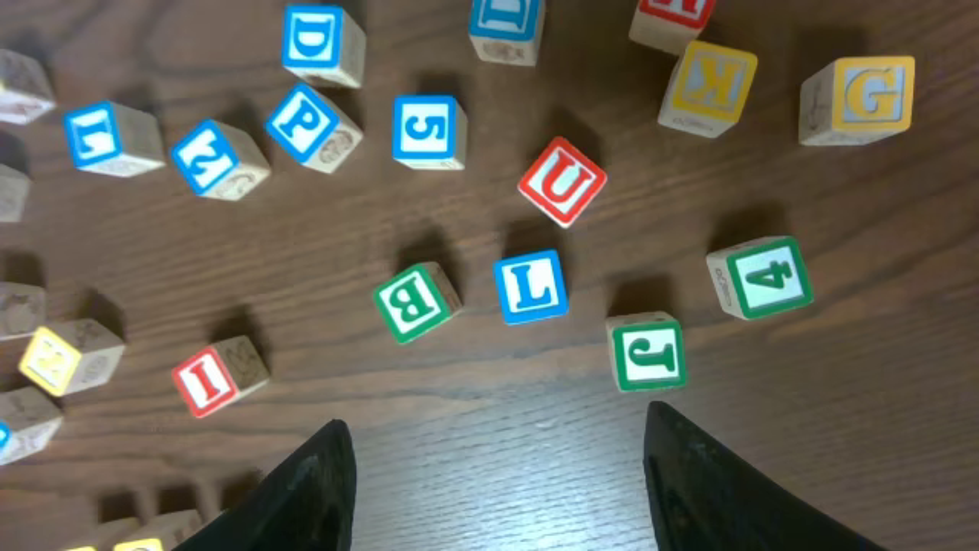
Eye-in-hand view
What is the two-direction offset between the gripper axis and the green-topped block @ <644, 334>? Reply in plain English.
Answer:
To center the green-topped block @ <644, 334> on the tool axis, the gripper moves 71 mm to the right and 47 mm down.
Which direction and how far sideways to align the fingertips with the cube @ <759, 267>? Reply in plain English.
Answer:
Around 119 mm to the right.
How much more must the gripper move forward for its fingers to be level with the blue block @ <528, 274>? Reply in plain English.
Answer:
137 mm or so.
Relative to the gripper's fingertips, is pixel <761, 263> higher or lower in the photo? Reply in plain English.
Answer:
Pixel <761, 263> is higher in the photo.
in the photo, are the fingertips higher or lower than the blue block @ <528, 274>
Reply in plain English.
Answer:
In the photo, the fingertips appear lower than the blue block @ <528, 274>.
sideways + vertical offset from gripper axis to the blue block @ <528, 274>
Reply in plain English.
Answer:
The alignment correction needed for the blue block @ <528, 274> in the end effector's frame is 19 mm to the right and 25 mm down.
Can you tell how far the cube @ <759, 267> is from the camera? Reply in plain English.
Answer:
It's 214 mm away.
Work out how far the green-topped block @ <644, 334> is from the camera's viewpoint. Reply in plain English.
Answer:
The camera is 223 mm from the green-topped block @ <644, 334>.
